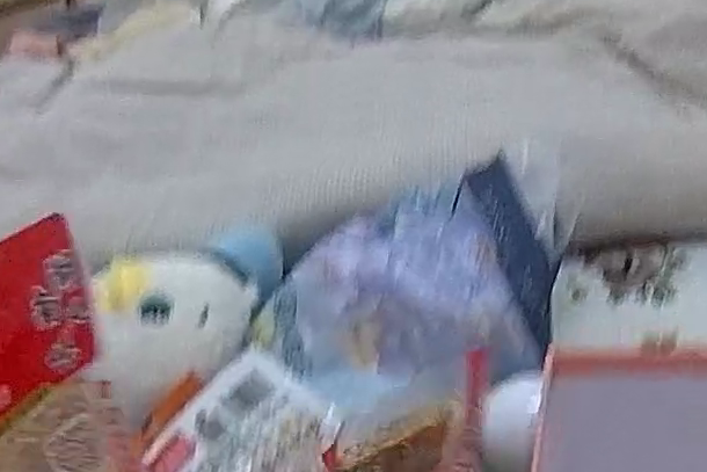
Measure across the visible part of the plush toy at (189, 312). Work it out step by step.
Real size ≈ 9.1 cm
Edge pixels: (149, 255), (225, 364)
Size in pixels = √((225 − 149)² + (364 − 255)²) = 133 px
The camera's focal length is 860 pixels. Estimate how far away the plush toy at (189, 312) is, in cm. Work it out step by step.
Distance from the camera = focal length × real size / size in pixels = 860 × 9.1 / 133 = 58.8 cm
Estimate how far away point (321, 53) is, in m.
0.893
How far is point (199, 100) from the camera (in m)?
0.841
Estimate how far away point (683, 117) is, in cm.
64.1
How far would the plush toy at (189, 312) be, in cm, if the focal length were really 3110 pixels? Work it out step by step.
Distance from the camera = focal length × real size / size in pixels = 3110 × 9.1 / 133 = 212.8 cm
